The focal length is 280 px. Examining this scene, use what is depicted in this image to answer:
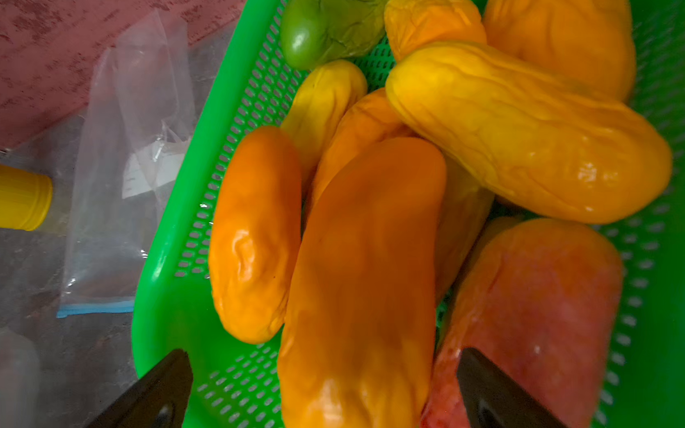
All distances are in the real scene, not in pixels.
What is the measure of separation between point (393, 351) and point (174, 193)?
0.562ft

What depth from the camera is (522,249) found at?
0.121 m

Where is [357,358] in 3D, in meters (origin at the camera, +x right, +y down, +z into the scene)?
(0.006, 0.055, 0.116)

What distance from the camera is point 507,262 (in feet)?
0.399

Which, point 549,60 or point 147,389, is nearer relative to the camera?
point 147,389

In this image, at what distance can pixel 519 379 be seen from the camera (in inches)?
4.24

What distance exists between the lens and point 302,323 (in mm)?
128

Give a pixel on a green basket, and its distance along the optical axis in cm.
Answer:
(156,288), 18.4 cm

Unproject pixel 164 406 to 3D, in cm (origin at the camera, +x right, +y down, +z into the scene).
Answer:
(-5.2, 5.2, 7.8)

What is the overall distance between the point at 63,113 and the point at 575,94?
2.409ft

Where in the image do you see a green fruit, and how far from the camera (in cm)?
[331, 19], 19.4 cm

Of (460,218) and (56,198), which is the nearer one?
(460,218)

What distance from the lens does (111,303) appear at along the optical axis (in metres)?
0.317

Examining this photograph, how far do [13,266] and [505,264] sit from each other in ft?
2.270

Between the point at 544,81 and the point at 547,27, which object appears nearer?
the point at 544,81

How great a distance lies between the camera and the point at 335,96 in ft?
0.704

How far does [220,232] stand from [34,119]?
0.631 m

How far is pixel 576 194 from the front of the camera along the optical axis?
117mm

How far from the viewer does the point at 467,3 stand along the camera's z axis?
0.574ft

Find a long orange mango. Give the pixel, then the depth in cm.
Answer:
[361, 267], 12.5 cm
